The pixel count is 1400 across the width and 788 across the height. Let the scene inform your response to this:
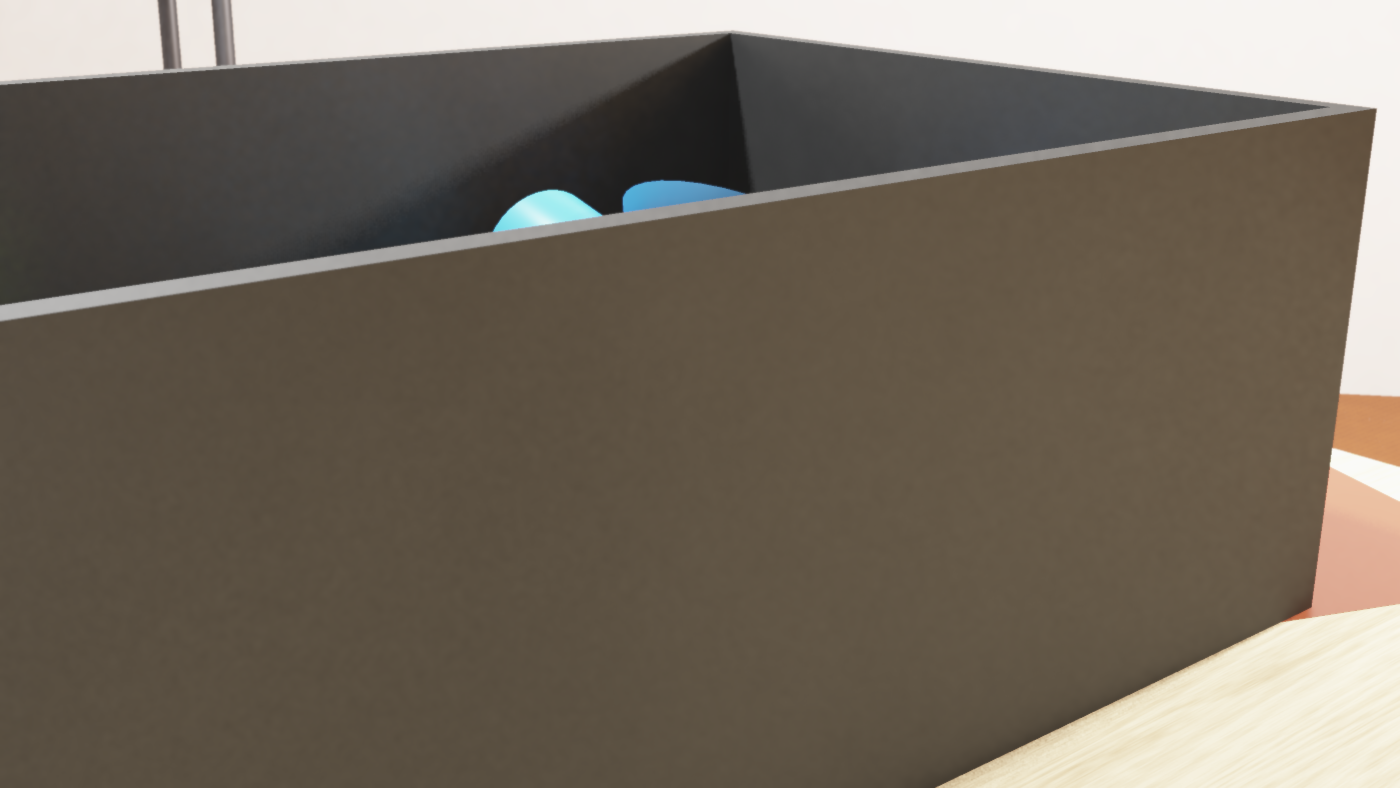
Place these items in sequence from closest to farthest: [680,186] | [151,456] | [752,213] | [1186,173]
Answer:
[151,456] → [752,213] → [1186,173] → [680,186]

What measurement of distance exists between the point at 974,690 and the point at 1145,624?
0.100m

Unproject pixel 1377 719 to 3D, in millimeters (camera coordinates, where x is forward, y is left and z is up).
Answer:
(639, -261, -125)

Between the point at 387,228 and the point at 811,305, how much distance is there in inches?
15.64

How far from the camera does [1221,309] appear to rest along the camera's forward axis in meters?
0.631

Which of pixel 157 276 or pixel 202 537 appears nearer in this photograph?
pixel 202 537

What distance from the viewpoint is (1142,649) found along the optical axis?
654mm

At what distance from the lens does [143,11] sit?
4.164 metres

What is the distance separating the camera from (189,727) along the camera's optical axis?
0.392m

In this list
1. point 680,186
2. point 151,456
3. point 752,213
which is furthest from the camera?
point 680,186

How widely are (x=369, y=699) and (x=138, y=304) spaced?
0.122 metres

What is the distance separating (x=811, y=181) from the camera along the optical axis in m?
0.916

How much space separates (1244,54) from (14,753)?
3.845 meters

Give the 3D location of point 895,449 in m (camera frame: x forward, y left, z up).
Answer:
(0.530, -0.062, -0.018)

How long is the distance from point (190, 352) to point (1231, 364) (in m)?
0.422

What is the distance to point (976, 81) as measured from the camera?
811 mm

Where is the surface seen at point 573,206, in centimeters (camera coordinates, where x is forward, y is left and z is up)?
(76.7, 5.8, 8.7)

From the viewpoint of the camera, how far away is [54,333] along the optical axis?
349 mm

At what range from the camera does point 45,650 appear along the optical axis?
1.198ft

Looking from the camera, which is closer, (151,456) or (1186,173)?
(151,456)

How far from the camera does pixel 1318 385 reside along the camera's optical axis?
0.691 meters

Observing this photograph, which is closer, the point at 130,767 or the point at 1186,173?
the point at 130,767

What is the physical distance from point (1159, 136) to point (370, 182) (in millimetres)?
400
